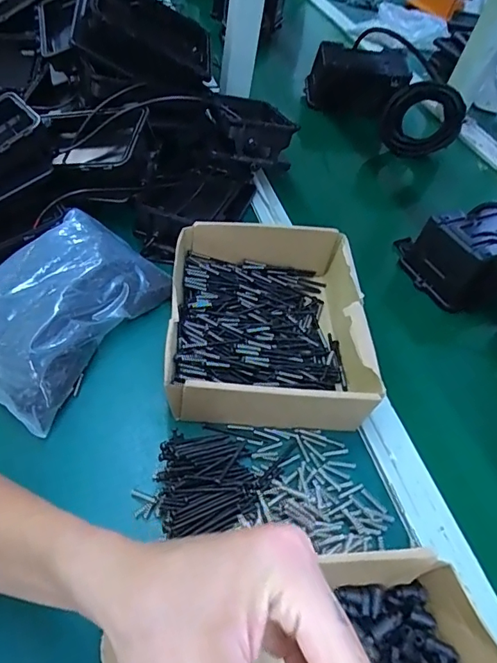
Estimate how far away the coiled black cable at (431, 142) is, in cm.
75.4
